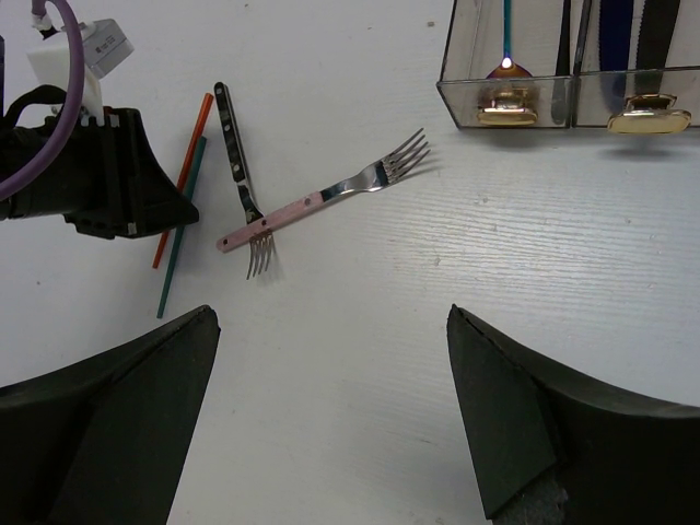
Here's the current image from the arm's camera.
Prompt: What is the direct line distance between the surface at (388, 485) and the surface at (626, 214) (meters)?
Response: Close to 0.245 m.

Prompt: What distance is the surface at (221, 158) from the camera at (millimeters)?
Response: I'd estimate 424 mm.

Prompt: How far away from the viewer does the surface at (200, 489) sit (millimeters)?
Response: That's 379 mm.

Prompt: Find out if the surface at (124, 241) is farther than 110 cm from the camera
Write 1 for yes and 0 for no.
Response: 0

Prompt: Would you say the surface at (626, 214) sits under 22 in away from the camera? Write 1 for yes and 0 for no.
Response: 1

